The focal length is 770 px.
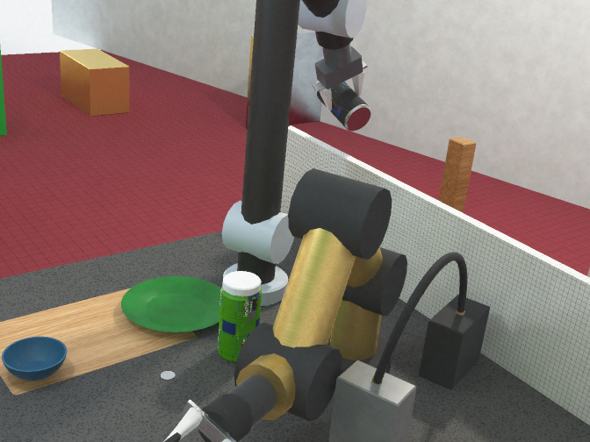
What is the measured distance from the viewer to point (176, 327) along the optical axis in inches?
52.97

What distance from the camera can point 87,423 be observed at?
1.121 metres

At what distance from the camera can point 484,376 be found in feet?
4.277

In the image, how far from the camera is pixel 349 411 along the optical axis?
105.0 centimetres

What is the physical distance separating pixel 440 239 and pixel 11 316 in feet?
2.522

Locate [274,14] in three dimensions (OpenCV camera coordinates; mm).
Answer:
(-33, -336, 1260)

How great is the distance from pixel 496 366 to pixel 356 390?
1.332ft

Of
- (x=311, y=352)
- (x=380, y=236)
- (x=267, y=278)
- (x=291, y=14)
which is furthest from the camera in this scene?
(x=267, y=278)

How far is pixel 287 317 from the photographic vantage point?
1.038 meters

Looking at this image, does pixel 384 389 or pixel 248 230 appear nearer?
pixel 384 389

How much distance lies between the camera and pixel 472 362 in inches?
51.88

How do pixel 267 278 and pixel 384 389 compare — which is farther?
pixel 267 278

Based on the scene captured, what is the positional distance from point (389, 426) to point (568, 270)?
402 millimetres

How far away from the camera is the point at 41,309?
138.6 centimetres

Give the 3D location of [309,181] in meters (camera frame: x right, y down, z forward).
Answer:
(0.020, -0.054, 1.061)

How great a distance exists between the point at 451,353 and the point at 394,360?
0.402ft

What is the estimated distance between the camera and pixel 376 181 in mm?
1520
